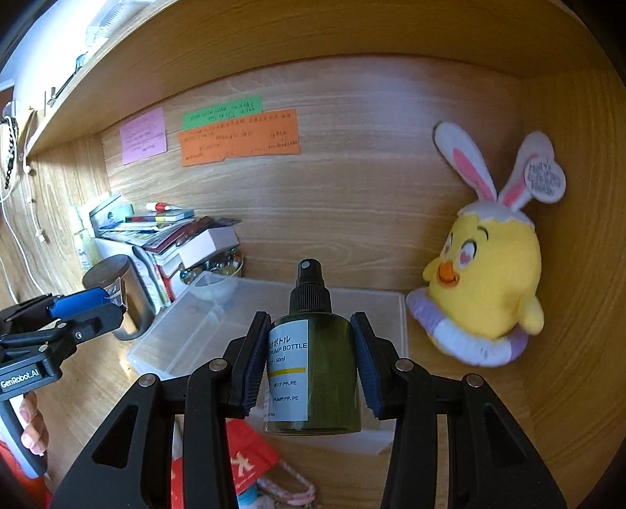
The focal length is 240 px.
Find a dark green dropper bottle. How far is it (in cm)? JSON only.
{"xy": [312, 396], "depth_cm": 7.7}
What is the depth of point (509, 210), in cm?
18.2
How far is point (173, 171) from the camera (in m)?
0.36
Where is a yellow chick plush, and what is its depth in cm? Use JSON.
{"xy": [479, 310], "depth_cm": 18.3}
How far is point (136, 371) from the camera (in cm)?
24.4
